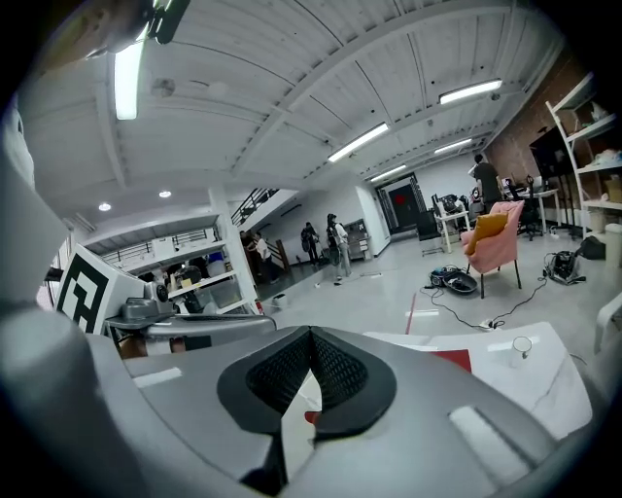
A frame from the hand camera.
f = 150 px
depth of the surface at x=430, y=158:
3.574 metres.
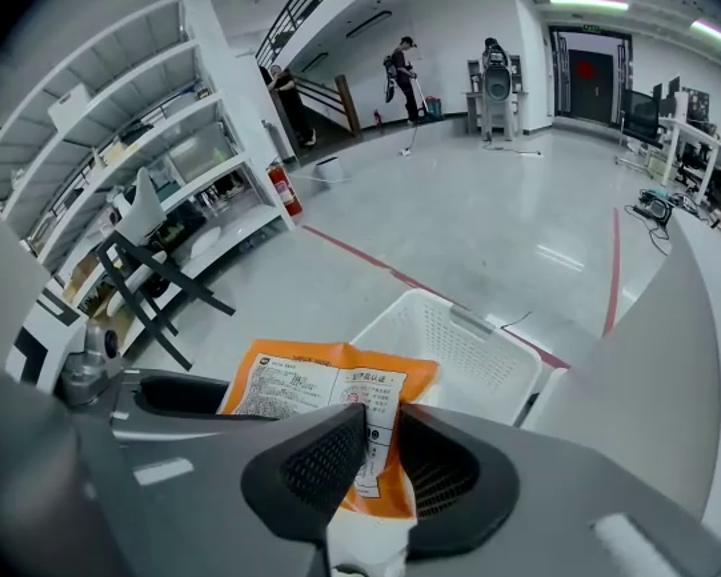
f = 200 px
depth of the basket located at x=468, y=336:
0.309 metres.
